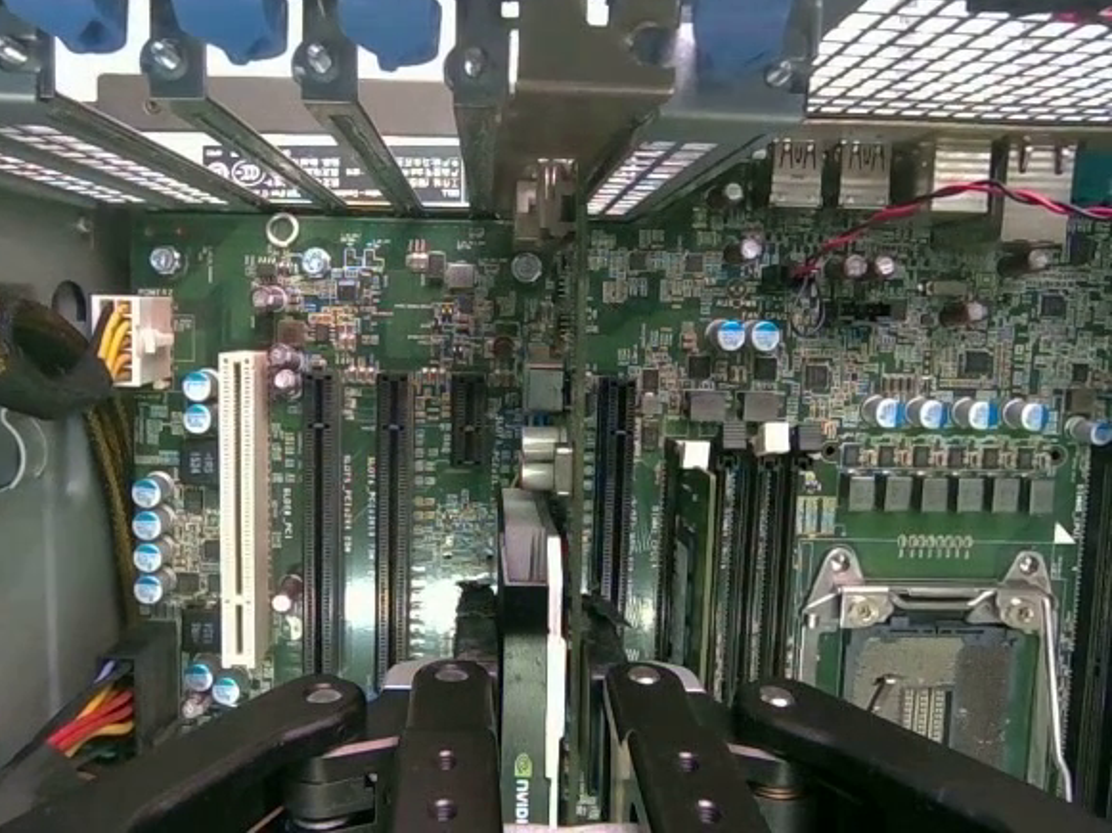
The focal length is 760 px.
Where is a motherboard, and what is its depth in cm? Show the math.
Pixel: (837, 496)
Edge pixels: (137, 414), (1087, 490)
Apparent size = sqrt((1087 - 137)^2 + (490 - 414)^2) = 953 px
True size: about 27.3 cm
Distance from the camera = focal length * true size / apparent size = 760 * 27.3 / 953 = 21.8 cm
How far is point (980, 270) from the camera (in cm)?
21.1
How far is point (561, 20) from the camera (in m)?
0.094
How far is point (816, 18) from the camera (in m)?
0.099
